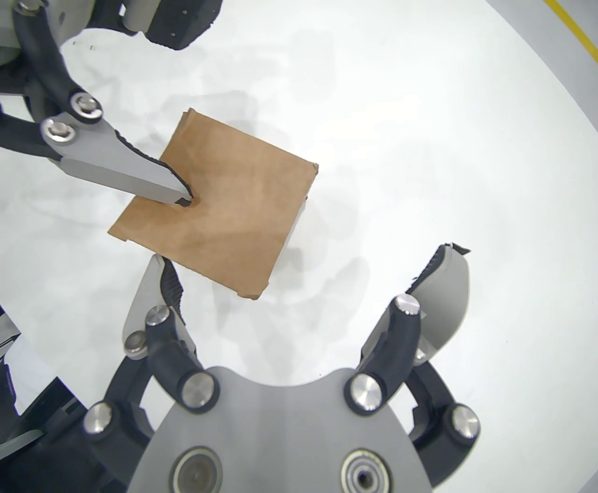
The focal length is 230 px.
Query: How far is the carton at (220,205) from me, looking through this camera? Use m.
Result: About 0.114 meters
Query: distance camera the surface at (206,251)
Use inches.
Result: About 4.3 inches
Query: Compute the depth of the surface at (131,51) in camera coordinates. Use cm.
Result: About 20.5 centimeters
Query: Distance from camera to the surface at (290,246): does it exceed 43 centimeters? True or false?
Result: False
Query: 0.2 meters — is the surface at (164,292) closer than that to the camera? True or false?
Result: True
